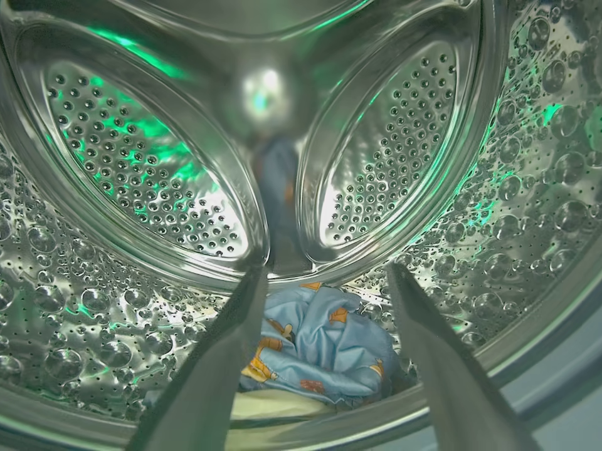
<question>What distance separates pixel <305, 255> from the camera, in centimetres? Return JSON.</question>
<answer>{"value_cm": 43.0}</answer>
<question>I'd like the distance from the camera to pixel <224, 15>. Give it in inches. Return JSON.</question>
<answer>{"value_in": 11.0}</answer>
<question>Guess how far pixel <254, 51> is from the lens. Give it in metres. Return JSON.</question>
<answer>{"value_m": 0.300}</answer>
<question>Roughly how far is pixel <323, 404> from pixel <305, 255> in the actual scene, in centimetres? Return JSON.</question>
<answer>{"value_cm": 24.1}</answer>
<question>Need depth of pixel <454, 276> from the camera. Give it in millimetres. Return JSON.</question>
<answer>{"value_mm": 309}</answer>
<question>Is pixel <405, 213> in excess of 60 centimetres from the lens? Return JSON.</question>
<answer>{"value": false}</answer>
